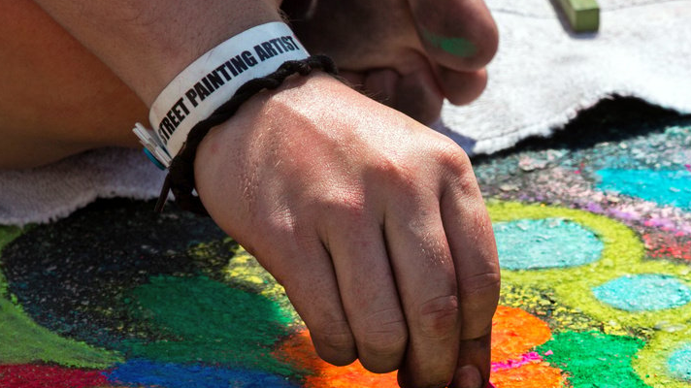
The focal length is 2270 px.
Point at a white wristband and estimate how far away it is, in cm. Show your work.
Position in the image: (215, 84)
Edge pixels: (142, 144), (289, 26)
Span in the image = √((289 − 142)² + (144 − 26)²) = 189 px
Actual span ≈ 7.0 cm
Depth = focal length × actual span ÷ span in the image = 2270 × 7.0 ÷ 189 = 84.1 cm
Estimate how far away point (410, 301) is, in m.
0.810
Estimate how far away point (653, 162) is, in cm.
107.3
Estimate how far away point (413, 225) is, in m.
0.804
